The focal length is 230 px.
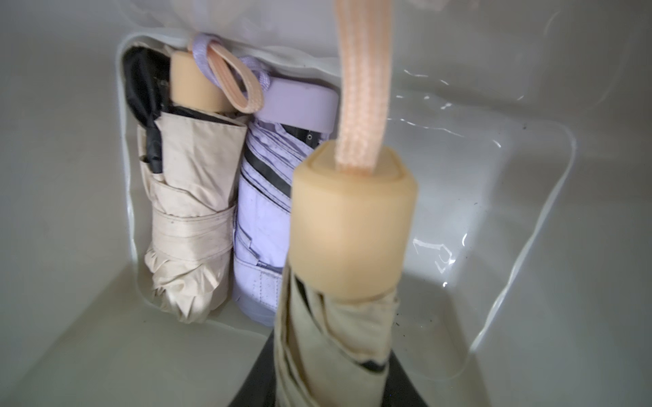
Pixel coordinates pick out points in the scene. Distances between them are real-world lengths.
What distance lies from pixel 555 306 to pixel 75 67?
0.269 meters

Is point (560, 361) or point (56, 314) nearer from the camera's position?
point (560, 361)

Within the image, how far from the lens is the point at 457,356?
0.564 feet

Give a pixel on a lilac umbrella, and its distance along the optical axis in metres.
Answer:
(261, 225), 0.153 metres

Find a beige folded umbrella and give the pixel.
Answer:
(352,229)

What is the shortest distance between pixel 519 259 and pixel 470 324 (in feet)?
0.194

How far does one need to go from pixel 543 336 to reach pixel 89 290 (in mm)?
267

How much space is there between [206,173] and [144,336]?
12.9 cm

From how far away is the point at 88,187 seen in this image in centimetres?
13.2

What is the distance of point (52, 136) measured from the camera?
0.366ft

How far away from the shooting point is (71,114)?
0.117 meters

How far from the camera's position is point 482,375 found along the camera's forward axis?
5.97 inches

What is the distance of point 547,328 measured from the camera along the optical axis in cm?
11.8

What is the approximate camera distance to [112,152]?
14.1cm

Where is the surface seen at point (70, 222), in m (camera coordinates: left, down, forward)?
(0.141, 0.012, 0.127)

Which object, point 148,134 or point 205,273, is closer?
point 148,134

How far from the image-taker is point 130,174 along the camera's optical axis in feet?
0.499

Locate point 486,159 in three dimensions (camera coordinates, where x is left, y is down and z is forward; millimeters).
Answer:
(-119, -27, 165)

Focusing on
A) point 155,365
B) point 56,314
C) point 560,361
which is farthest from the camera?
point 155,365
